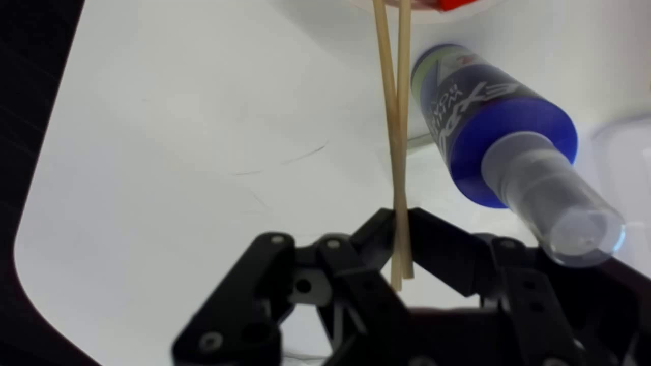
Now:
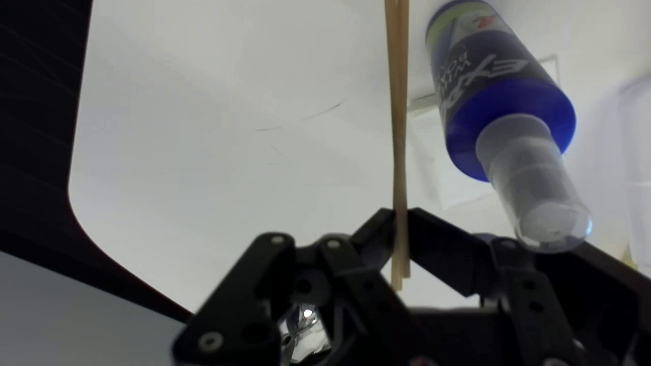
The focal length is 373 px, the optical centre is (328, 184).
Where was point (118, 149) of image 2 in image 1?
[81, 194]
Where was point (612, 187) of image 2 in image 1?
hidden
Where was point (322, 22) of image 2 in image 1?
[309, 63]
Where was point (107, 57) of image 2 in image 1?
[81, 93]
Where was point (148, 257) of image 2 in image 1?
[100, 323]
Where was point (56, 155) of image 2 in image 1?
[4, 220]
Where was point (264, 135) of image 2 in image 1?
[244, 179]
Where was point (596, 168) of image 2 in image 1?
hidden
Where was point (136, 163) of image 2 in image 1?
[99, 211]
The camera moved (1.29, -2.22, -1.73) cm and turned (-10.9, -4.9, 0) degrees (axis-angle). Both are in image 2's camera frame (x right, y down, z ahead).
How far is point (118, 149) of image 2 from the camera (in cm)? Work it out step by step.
Match in image 1: (81, 194)
Lens distortion: small
With the camera's turn undone = (81, 194) rotated by (10.9, 4.9, 0) degrees = (122, 124)
Shift in y = 124 - 149 = -25 px
Pixels from centre = 124 - 184 = -60 px
Depth = (focal length * move down - pixels from centre * move ahead) / shift = (373 * (-2.22) - (-60) * (-1.73)) / (-25) = (-828.06 - 103.8) / (-25) = -931.86 / (-25) = 37.3 cm
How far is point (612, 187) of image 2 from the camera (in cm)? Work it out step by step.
Match in image 1: hidden, so can't triangulate
Depth by eye ≈ 33.8 cm
